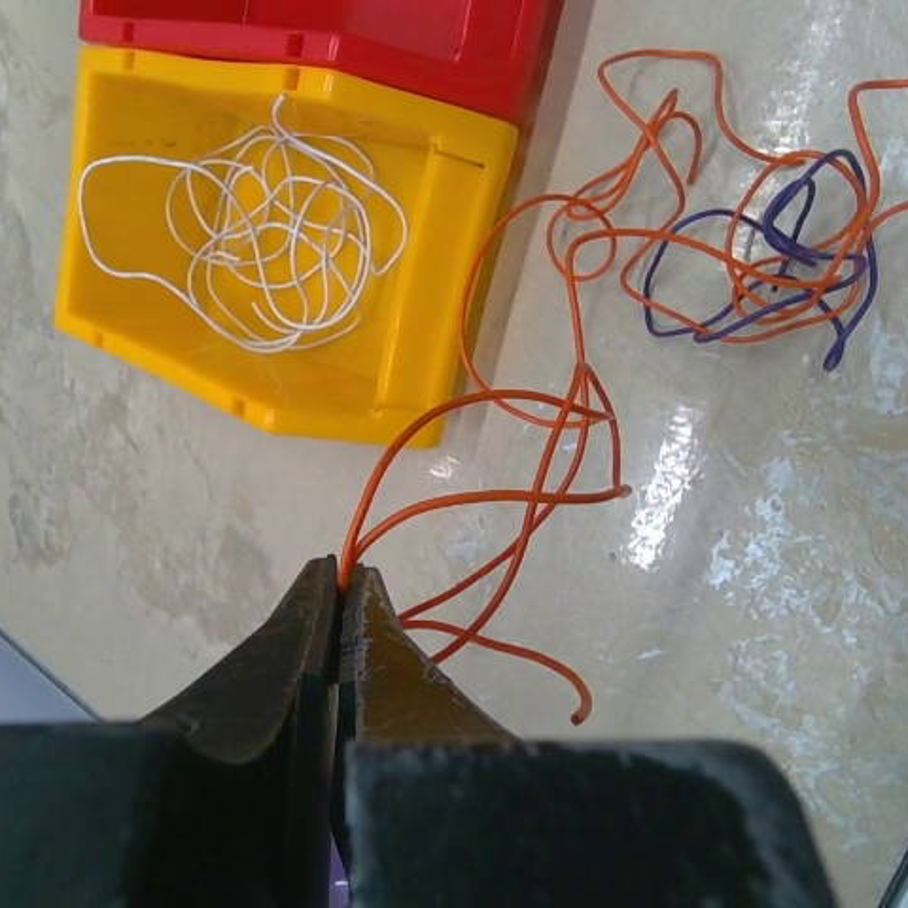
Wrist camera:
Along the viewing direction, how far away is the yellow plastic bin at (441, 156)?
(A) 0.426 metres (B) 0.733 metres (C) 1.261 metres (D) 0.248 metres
(D)
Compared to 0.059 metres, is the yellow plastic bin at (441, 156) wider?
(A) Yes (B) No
(A)
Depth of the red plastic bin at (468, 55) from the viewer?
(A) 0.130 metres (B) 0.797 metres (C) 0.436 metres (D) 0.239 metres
(D)
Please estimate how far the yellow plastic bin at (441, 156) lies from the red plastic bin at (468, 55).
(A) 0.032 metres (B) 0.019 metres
(A)
